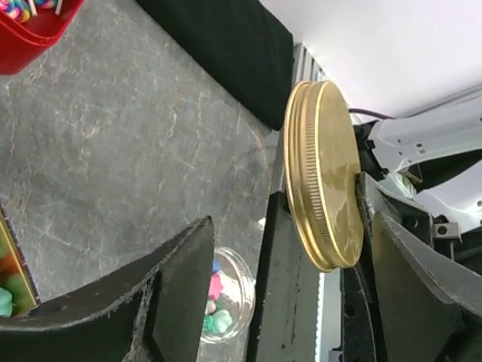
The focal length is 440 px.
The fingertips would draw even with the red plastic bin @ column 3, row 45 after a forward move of 189 millimetres.
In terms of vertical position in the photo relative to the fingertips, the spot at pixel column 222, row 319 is further down.
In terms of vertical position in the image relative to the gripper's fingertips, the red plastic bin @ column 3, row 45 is further up.
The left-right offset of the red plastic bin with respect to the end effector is 211 millimetres to the left.
